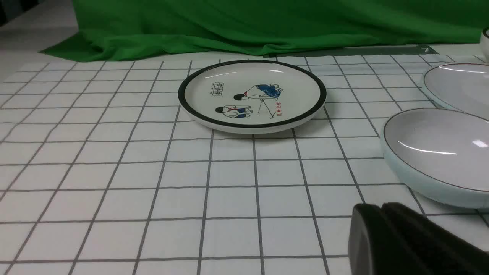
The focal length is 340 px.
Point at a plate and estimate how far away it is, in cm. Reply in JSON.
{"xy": [245, 96], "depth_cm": 46.8}
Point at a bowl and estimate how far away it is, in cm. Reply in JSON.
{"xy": [433, 138], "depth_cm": 38.3}
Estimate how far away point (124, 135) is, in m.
0.408
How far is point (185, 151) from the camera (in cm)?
37.9
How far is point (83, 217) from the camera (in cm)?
30.3
